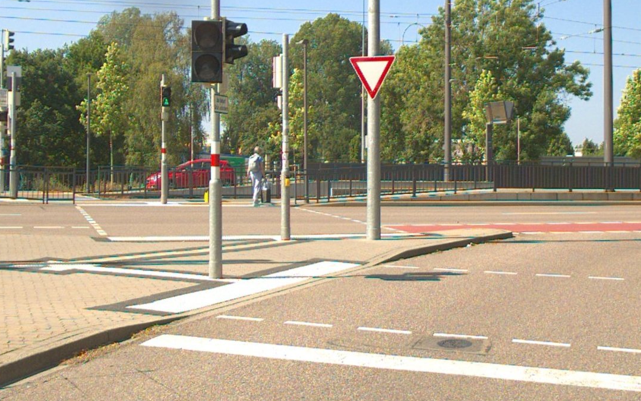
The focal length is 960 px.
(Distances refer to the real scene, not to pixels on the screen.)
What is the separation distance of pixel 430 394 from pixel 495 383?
0.67 metres

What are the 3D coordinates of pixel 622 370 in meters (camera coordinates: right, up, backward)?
(2.28, -1.22, -7.27)

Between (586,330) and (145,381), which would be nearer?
(145,381)

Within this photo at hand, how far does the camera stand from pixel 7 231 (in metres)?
17.8

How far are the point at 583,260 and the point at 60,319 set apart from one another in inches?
349

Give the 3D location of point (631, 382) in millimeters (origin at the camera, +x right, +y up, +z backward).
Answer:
(2207, -1231, -6834)

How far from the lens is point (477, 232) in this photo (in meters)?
18.3

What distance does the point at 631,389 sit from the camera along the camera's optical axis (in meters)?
6.57

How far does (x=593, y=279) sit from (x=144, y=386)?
7767mm

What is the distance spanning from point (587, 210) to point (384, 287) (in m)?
16.7

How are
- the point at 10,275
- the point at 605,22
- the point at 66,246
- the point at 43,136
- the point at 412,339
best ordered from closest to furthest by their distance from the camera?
the point at 412,339 → the point at 10,275 → the point at 66,246 → the point at 605,22 → the point at 43,136

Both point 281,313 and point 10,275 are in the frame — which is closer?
point 281,313

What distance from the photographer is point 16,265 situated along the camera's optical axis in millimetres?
13218

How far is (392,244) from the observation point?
16.2 m

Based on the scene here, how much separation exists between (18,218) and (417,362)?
50.0 ft

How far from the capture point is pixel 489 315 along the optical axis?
964cm

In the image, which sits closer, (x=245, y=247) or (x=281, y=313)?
(x=281, y=313)

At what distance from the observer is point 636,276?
42.8 ft

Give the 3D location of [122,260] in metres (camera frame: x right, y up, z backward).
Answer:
(-2.85, -0.82, -13.90)

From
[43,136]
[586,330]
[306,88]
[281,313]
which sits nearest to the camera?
[586,330]

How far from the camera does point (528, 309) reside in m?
10.0

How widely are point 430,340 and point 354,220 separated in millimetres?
13442

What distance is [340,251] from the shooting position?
15102mm
